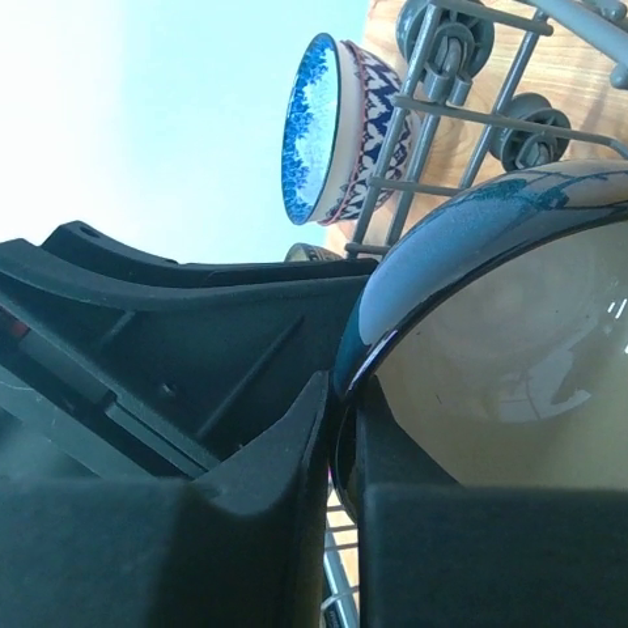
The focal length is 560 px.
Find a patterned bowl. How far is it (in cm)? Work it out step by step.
Pixel: (346, 84)
Edges: (309, 221), (357, 46)
Apparent size = sqrt((357 - 309)^2 + (221 - 46)^2) = 181 px
Actual size: about 10.5 cm
Distance from the camera = focal length * actual size / apparent size = 560 * 10.5 / 181 = 32.5 cm
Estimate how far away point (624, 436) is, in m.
0.171
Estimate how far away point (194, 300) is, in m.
0.166
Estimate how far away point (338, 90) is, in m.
0.309
